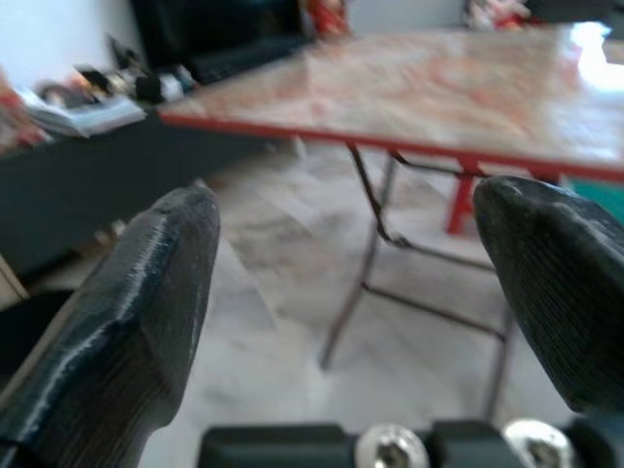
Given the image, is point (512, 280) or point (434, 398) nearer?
point (512, 280)

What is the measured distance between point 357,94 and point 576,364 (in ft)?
2.078

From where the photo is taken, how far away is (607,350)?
0.060 m

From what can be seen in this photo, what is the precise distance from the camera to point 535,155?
1.309 ft

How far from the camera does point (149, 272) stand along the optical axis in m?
0.061

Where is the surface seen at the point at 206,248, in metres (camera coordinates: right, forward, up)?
(-0.023, 0.087, -0.004)

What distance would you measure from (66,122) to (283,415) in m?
1.014

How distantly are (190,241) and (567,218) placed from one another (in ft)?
0.224

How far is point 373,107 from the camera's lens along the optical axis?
0.575 m

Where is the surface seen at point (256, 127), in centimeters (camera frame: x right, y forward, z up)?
(-8.4, 60.6, 16.1)

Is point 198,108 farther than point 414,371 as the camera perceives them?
No

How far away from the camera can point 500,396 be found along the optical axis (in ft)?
2.908

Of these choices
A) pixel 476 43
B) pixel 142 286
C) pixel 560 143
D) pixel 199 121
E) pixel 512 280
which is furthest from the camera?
pixel 476 43

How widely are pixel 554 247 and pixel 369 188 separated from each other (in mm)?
982

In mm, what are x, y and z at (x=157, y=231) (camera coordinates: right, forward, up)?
(-27, 69, 0)

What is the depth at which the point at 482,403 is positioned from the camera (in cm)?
88.8

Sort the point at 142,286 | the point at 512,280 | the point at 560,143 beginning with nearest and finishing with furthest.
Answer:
the point at 142,286, the point at 512,280, the point at 560,143

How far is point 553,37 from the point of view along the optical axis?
2.899 ft

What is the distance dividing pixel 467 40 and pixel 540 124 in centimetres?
58.1

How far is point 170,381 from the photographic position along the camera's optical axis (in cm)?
7.0

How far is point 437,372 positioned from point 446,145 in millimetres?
704

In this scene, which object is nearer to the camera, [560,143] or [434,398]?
[560,143]

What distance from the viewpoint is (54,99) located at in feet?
4.399
